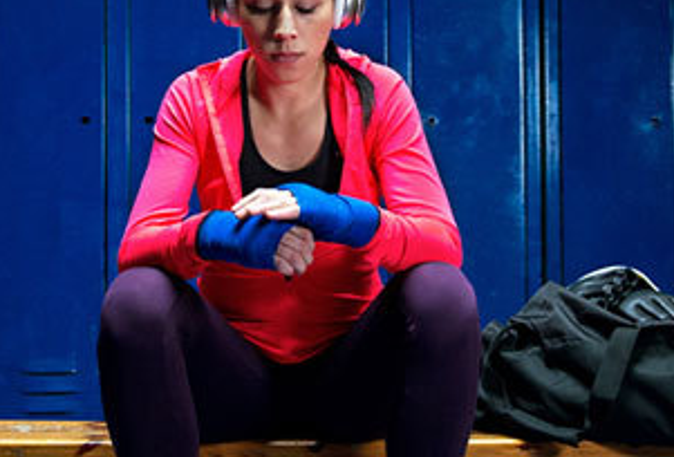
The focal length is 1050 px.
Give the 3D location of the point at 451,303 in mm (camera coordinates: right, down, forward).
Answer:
(164, 107, 1518)

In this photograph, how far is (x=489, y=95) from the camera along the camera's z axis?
10.5 feet

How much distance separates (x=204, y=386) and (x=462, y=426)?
39 centimetres

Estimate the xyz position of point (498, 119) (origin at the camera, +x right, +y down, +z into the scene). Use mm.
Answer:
(489, -331, 3184)

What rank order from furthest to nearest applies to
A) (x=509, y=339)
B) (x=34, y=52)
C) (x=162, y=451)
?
1. (x=34, y=52)
2. (x=509, y=339)
3. (x=162, y=451)

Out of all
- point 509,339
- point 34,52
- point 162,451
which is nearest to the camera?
point 162,451

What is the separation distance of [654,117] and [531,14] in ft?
1.60

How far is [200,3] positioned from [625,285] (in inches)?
65.7

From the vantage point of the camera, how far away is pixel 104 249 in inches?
122

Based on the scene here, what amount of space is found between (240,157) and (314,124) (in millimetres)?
134

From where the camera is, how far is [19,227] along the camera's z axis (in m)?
3.10

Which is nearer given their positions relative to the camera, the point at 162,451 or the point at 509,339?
the point at 162,451

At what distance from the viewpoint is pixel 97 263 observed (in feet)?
10.2

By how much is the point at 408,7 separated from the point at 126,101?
0.90 metres

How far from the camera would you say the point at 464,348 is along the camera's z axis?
153 centimetres

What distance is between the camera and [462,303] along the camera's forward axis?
152cm

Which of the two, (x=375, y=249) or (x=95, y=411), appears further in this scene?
(x=95, y=411)

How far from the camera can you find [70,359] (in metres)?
3.11

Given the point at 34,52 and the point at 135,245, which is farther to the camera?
the point at 34,52

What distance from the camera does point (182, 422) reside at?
4.95 ft

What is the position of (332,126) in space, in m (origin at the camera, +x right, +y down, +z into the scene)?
(-0.01, -0.17, 1.73)

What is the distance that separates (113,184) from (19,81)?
42 cm

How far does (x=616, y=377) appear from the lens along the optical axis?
176cm
